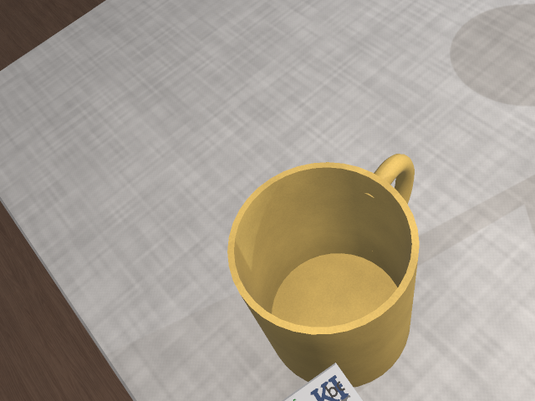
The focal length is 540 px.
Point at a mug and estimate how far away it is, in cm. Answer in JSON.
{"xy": [330, 266], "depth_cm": 33.1}
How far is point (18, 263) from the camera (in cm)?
151.5
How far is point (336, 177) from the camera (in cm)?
26.1
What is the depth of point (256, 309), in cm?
22.5
